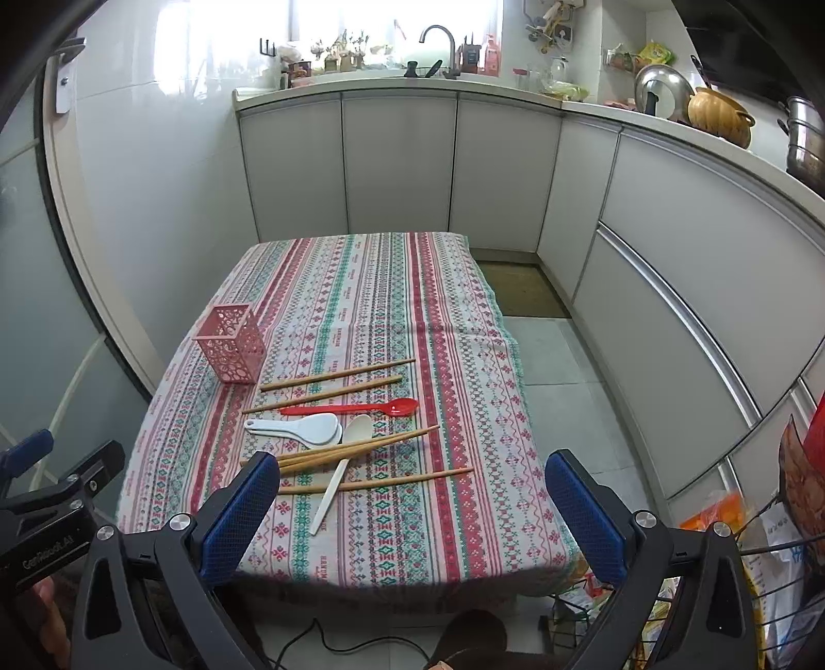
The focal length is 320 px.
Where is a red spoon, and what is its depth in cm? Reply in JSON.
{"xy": [351, 408], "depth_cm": 42.2}
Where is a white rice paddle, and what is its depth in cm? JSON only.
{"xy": [297, 428], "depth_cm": 39.7}
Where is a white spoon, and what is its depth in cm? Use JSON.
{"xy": [338, 472], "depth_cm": 35.2}
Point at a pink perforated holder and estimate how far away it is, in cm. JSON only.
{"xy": [231, 343], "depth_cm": 38.1}
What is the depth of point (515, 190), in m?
1.093
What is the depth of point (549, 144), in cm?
93.5
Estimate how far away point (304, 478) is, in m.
0.355
